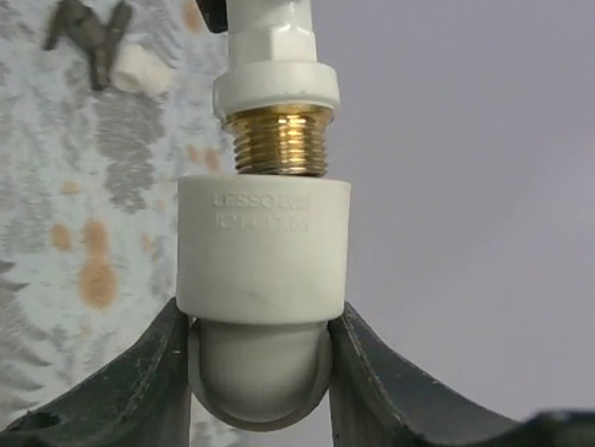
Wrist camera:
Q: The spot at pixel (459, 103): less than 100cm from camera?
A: Yes
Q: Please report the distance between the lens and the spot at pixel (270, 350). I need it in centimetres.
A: About 11.6cm
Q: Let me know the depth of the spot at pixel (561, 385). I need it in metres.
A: About 0.532m
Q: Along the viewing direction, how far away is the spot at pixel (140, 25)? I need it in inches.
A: About 23.7in
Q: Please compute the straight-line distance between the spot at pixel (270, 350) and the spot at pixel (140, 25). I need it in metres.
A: About 0.565m
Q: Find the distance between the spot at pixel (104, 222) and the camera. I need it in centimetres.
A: About 51.2cm
